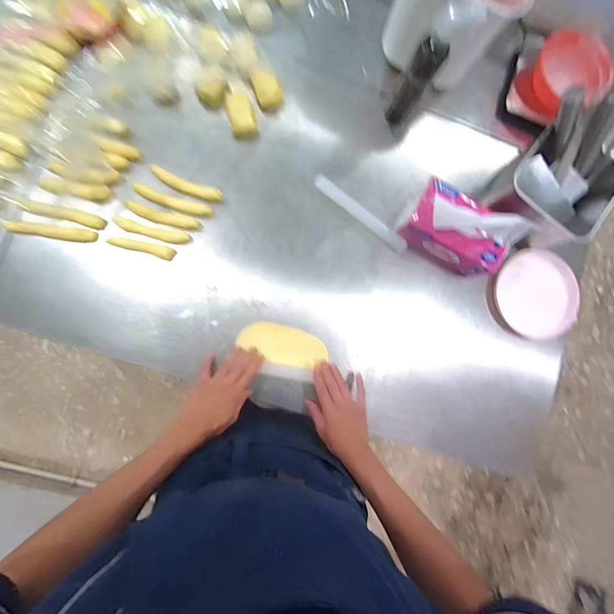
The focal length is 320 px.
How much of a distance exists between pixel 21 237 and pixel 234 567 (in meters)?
0.651

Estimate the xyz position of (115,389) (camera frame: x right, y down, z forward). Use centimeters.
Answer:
(-75.0, 32.2, 125.1)

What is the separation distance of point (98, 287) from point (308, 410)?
0.448m

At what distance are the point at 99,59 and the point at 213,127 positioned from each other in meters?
0.216

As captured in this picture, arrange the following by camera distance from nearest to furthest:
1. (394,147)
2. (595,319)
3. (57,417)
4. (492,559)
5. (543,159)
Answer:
(543,159) → (394,147) → (57,417) → (492,559) → (595,319)

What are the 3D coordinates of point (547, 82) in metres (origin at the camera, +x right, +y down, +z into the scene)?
(0.478, -0.446, 0.634)

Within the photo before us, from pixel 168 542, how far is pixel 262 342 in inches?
14.72

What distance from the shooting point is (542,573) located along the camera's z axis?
54.71 inches

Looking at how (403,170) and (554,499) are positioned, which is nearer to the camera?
(403,170)

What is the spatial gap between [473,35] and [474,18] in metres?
0.034

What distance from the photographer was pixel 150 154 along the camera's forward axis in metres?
0.601

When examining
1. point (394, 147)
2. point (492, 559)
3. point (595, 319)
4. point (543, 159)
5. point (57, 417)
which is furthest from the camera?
point (595, 319)

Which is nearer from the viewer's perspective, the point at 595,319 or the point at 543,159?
the point at 543,159

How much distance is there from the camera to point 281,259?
0.623 m

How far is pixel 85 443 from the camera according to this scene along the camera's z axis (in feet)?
4.022

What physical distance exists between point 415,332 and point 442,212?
0.234 meters

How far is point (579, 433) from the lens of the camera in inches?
57.69

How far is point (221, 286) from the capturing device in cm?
61.3

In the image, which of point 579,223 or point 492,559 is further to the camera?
point 492,559

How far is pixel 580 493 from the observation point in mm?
1458

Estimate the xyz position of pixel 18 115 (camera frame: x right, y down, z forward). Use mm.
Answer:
(-501, -333, 555)

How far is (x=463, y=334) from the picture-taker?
2.145 ft

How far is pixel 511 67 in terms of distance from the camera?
2.279ft
